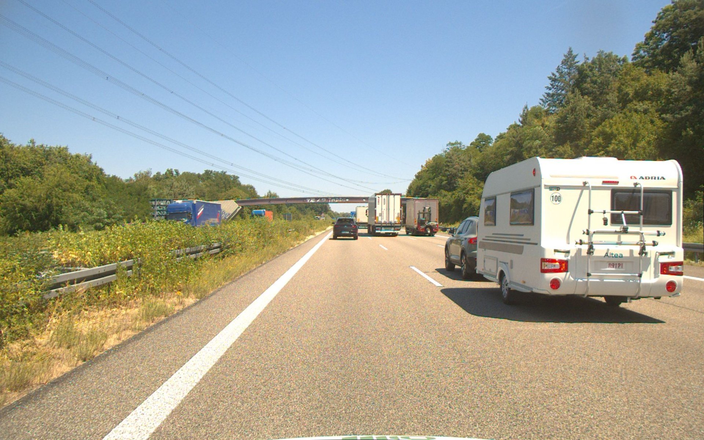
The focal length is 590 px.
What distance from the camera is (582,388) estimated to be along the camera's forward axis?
553cm

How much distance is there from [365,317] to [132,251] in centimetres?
493

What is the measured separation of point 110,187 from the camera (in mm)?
77443

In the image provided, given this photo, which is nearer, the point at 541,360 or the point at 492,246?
the point at 541,360

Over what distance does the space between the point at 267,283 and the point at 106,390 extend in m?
8.88

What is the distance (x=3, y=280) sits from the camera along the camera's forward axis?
661 centimetres

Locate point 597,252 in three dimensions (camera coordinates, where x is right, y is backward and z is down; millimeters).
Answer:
(3216, -7928, 464)

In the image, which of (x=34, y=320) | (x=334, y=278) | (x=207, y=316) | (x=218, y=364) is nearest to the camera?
(x=218, y=364)

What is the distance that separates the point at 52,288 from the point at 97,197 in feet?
216

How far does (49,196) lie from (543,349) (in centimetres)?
6312

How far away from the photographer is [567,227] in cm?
814

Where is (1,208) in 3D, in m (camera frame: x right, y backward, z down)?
(-42.24, -70.17, -0.87)

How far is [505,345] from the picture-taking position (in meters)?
7.42

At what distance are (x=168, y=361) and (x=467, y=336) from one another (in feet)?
12.5

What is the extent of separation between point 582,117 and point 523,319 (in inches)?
2111

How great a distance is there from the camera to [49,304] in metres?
7.87

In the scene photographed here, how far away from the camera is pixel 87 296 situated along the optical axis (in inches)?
363

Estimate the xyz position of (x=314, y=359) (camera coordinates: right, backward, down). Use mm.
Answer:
(-481, -6501, 1498)

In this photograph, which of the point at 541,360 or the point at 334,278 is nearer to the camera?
the point at 541,360

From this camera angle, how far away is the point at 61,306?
7878 mm

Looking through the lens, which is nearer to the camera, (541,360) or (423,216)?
(541,360)

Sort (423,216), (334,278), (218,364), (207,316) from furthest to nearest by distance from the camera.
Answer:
1. (423,216)
2. (334,278)
3. (207,316)
4. (218,364)

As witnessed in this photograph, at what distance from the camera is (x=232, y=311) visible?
9.91 metres
